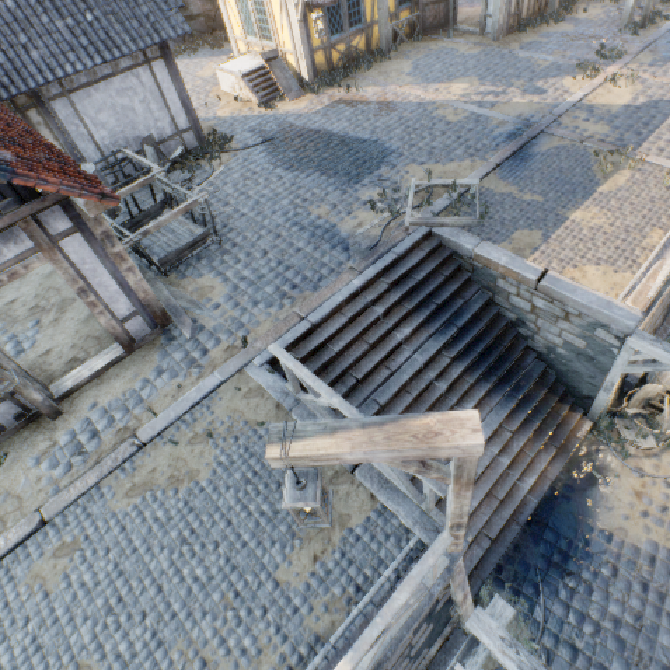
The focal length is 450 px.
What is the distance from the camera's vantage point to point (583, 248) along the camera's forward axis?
802 centimetres

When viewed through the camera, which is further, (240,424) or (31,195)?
(240,424)

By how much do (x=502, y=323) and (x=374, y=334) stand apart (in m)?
2.85

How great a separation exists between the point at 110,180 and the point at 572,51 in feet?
47.5

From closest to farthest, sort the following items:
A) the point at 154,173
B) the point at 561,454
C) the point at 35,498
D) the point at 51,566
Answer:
the point at 51,566
the point at 35,498
the point at 561,454
the point at 154,173

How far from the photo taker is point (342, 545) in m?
5.62

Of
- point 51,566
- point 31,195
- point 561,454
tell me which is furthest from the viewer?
point 561,454

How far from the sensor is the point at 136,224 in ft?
33.7

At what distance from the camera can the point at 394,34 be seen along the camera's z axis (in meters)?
15.4

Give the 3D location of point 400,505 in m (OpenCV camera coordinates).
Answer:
(0.85, 2.14, 5.76)

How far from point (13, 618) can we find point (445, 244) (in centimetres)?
858

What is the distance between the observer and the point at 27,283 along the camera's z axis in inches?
391

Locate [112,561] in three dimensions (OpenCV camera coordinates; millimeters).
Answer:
(-2726, 2793, 6022)

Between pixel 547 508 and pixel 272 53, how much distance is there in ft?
48.8

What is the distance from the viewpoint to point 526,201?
9144 mm

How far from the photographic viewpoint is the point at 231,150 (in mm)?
12303

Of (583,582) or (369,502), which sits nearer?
(369,502)

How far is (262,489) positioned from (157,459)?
1702mm

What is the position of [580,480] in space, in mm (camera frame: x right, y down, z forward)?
(4862, 2837, 8644)

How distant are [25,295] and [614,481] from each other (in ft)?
40.6

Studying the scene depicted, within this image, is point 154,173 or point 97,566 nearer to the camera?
point 97,566

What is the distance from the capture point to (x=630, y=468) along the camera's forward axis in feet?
28.1

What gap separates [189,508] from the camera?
6268 millimetres
